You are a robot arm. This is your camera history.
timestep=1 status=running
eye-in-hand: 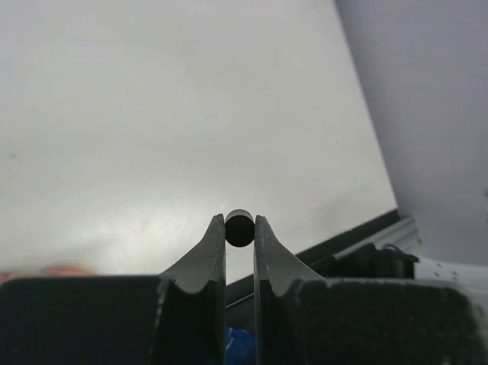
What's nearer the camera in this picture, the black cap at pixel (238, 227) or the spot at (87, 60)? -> the black cap at pixel (238, 227)
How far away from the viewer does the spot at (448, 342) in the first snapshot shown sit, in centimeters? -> 3.0 centimetres
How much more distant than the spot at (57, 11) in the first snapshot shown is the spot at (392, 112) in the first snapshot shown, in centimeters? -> 40.7 centimetres
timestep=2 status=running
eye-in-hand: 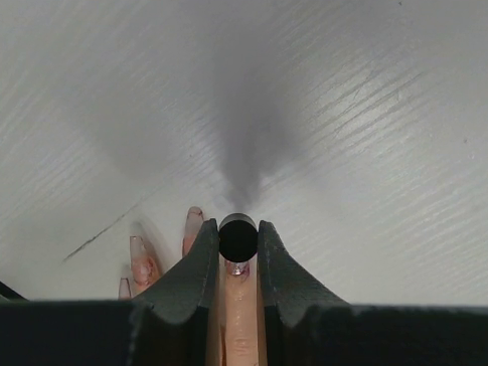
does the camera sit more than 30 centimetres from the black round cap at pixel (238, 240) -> no
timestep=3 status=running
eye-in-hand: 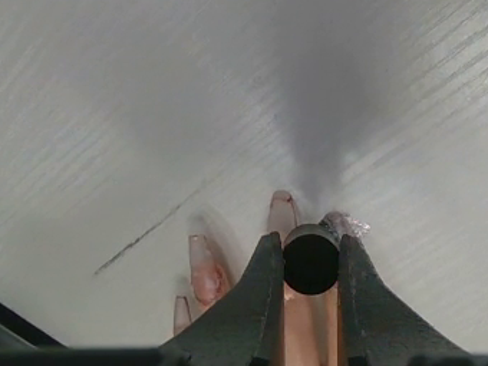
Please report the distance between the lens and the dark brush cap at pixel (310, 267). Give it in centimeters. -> 14.6 centimetres
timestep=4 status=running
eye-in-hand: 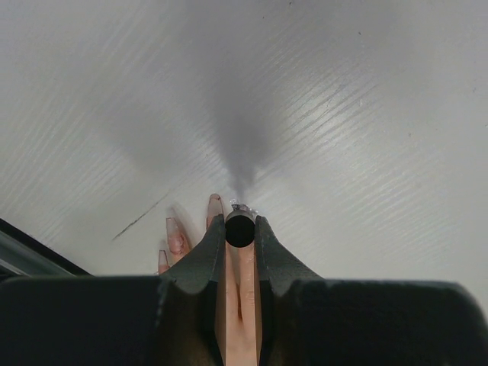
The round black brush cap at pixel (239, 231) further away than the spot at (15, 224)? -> no
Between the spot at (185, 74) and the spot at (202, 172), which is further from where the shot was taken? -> the spot at (202, 172)
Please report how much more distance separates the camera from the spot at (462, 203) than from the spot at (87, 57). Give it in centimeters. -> 3.4 centimetres
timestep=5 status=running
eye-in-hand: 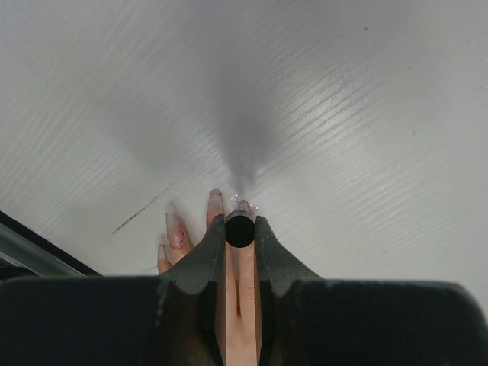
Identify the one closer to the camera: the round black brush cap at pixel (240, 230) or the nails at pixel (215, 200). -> the round black brush cap
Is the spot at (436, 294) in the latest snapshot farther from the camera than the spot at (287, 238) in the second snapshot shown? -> no
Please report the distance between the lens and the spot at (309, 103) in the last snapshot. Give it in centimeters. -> 14.4 centimetres
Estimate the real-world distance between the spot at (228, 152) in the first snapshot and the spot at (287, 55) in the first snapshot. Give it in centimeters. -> 28.5 centimetres
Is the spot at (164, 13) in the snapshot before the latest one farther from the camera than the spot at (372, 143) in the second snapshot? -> no
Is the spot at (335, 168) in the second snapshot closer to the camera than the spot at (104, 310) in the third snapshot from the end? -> yes
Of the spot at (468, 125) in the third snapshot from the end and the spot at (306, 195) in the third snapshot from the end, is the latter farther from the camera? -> yes
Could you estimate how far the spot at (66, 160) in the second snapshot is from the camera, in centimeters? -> 16.3 centimetres
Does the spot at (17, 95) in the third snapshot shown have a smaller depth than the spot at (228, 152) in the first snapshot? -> yes
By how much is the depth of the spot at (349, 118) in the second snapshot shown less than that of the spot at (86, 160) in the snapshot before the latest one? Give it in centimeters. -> 2.3 centimetres
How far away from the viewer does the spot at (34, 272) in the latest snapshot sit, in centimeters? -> 21.9 centimetres
